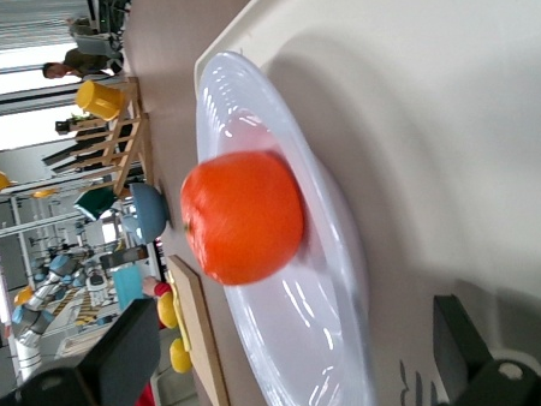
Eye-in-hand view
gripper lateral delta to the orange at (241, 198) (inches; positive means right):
-1.3
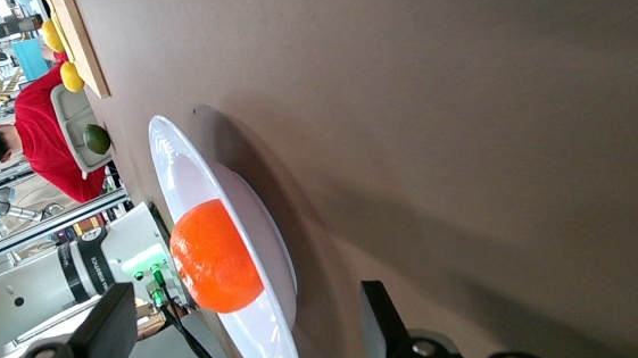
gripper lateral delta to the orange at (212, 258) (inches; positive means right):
-1.1
